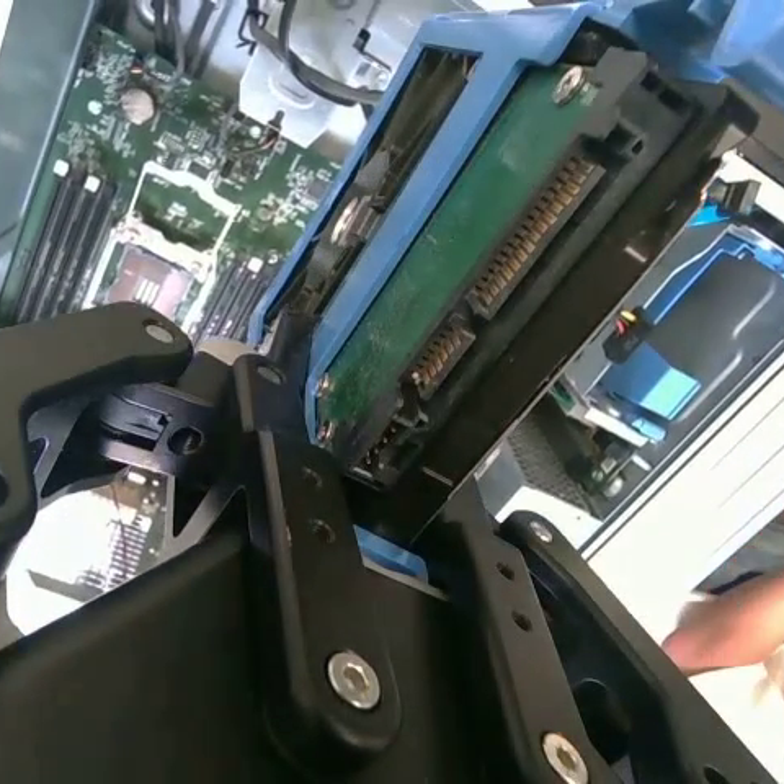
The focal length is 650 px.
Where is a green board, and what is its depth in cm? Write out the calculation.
Position in the image: (512, 162)
Opposite edges: (335, 428), (553, 102)
Apparent size = sqrt((553 - 335)**2 + (428 - 102)**2) = 392 px
Actual size ~ 6.1 cm
Depth = focal length * actual size / apparent size = 650 * 6.1 / 392 = 10.1 cm
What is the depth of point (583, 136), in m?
0.084
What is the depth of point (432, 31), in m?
0.147
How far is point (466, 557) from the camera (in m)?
0.099
